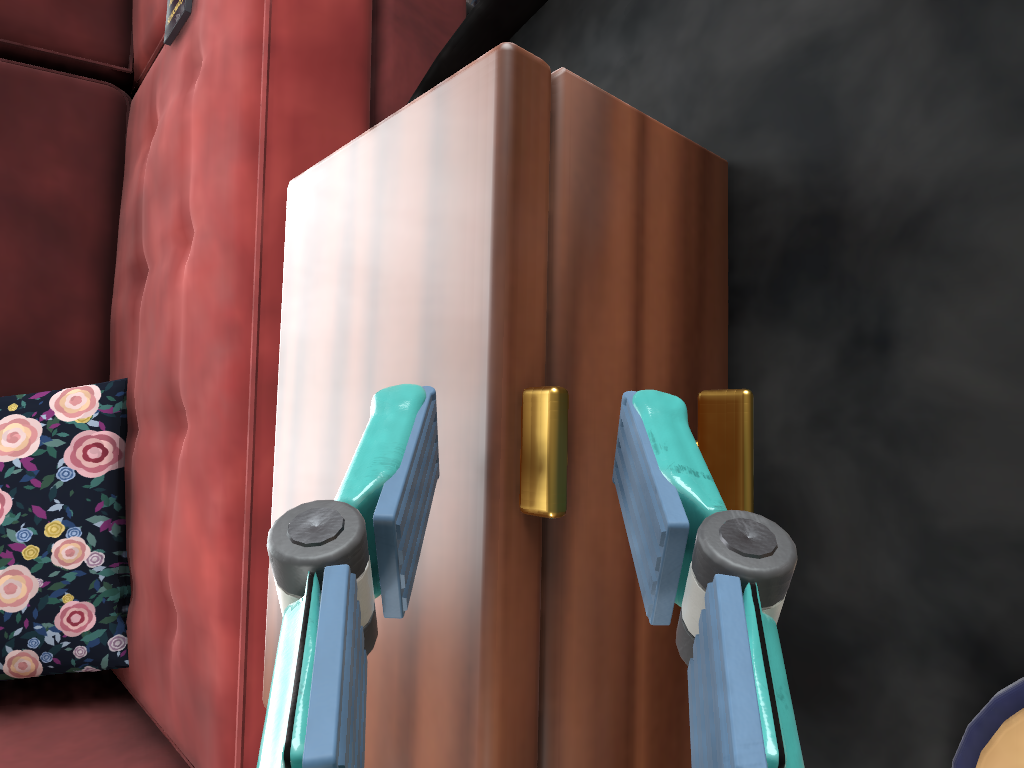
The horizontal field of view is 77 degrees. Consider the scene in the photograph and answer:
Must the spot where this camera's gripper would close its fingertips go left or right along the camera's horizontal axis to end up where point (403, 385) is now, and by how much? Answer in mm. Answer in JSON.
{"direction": "left", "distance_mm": 27}

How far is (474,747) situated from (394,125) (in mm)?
167

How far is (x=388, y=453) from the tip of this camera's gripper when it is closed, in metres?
0.03

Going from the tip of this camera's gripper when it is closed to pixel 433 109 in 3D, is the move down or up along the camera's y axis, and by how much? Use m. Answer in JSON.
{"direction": "up", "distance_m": 0.093}

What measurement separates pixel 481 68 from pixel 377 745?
0.591 ft

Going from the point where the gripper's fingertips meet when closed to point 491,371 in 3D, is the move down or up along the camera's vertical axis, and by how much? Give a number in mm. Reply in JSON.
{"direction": "up", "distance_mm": 21}

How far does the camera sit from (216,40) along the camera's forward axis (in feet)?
2.19

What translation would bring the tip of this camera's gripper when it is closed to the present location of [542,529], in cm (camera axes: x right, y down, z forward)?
(0.4, 1.8, 2.4)

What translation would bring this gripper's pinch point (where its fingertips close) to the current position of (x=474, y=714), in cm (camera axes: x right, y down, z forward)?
(-1.2, 5.7, 1.1)

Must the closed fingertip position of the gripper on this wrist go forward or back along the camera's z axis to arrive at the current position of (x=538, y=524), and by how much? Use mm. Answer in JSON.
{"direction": "forward", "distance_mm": 20}

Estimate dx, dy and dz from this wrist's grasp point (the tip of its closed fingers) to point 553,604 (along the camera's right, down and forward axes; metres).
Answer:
(0.007, 0.036, 0.023)

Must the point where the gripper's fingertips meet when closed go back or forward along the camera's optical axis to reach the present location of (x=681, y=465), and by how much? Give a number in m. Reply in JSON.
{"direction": "back", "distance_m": 0.019}

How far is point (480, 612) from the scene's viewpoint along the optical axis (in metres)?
0.15

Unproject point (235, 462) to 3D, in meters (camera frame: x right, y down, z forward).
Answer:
(-0.248, 0.070, 0.576)

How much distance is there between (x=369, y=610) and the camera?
0.11 meters

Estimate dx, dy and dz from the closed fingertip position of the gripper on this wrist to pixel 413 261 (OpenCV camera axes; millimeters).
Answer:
(-31, -52, 42)

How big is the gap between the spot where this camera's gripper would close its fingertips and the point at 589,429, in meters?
0.04

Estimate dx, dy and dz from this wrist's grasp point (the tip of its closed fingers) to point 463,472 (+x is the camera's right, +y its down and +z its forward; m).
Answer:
(-0.015, 0.003, 0.020)

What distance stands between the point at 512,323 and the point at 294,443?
114mm

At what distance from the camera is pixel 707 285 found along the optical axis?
210 millimetres
